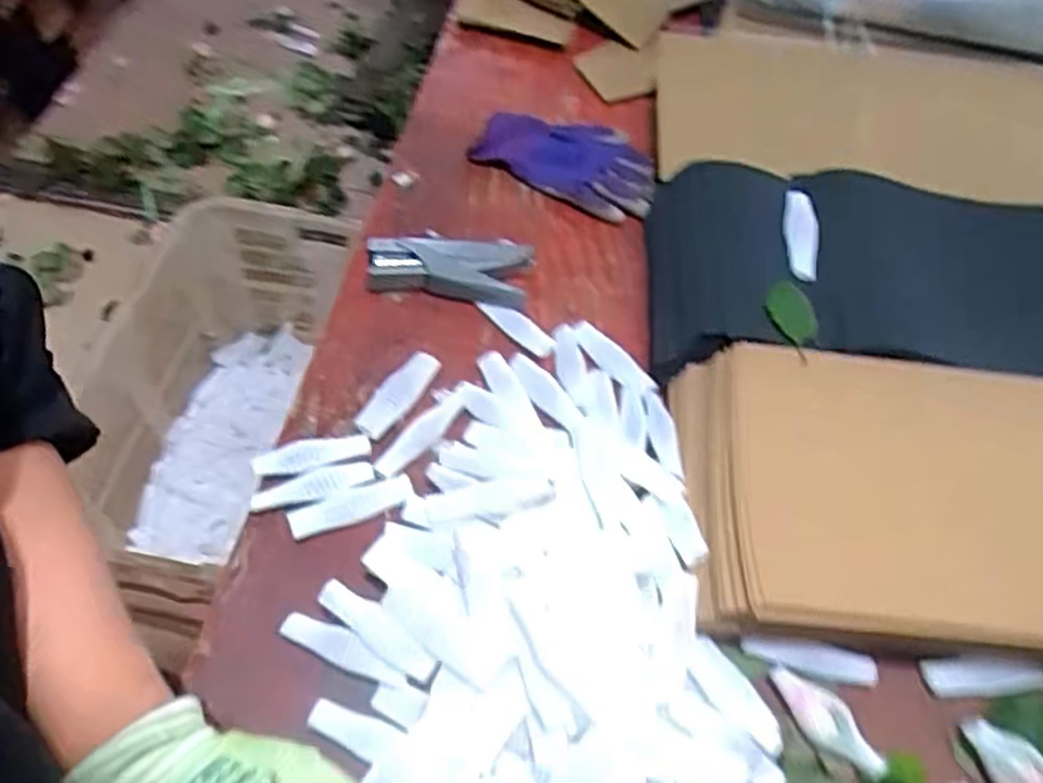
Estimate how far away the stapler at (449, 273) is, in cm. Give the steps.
Opposite edges: (366, 244), (530, 265)
Actual span: about 14.9 cm
Apparent span = sqrt((530 - 366)^2 + (265 - 244)^2) = 165 px
Focal length: about 780 px
Distance = focal length * actual span / apparent span = 780 * 14.9 / 165 = 70.4 cm
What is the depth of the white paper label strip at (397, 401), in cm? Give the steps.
Opposite edges: (432, 356), (362, 434)
Actual span: about 8.6 cm
Apparent span = sqrt((432 - 362)^2 + (434 - 356)^2) = 105 px
Distance = focal length * actual span / apparent span = 780 * 8.6 / 105 = 63.9 cm
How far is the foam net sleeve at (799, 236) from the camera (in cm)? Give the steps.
Opposite edges: (801, 191), (801, 280)
Actual span: about 7.6 cm
Apparent span = 280 - 191 = 89 px
Distance = focal length * actual span / apparent span = 780 * 7.6 / 89 = 66.6 cm
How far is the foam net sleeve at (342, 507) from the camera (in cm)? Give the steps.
Opposite edges: (289, 526), (413, 490)
Actual span: about 9.5 cm
Apparent span = sqrt((413 - 289)^2 + (526 - 490)^2) = 129 px
Distance = focal length * actual span / apparent span = 780 * 9.5 / 129 = 57.4 cm
